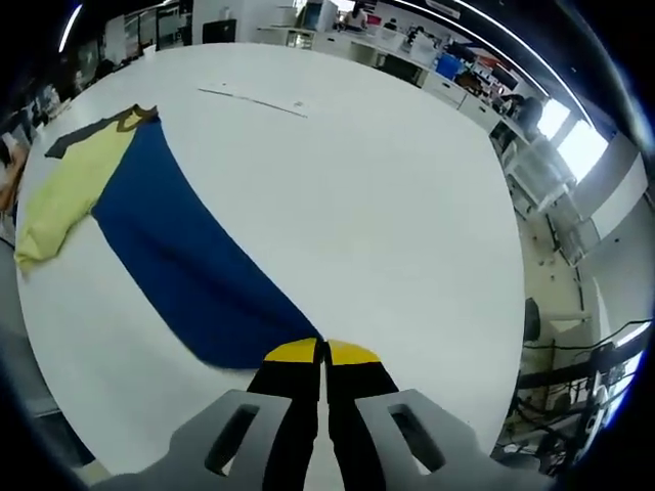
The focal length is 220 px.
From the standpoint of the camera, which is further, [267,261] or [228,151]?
[228,151]

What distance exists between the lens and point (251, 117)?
0.287 m

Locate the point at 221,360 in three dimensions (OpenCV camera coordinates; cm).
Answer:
(-7.4, 8.5, 13.2)

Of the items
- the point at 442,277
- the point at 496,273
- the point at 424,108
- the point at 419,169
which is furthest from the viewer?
the point at 424,108

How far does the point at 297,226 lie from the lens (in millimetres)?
202

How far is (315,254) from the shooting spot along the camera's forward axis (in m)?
0.191

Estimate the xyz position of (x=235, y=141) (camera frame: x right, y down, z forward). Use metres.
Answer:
(-0.115, -0.140, 0.250)

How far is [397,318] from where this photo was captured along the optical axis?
0.573ft

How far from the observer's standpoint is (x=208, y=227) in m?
0.183

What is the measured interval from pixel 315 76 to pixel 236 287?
0.550 meters

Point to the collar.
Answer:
[138, 116]

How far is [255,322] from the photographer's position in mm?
150

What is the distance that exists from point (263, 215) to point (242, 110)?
23.1 cm

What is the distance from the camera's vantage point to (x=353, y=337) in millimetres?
161

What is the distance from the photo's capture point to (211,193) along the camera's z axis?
0.203m

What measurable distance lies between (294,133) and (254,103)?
12.8 centimetres

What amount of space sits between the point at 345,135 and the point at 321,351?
0.296 metres

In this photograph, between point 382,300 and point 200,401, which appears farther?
point 382,300
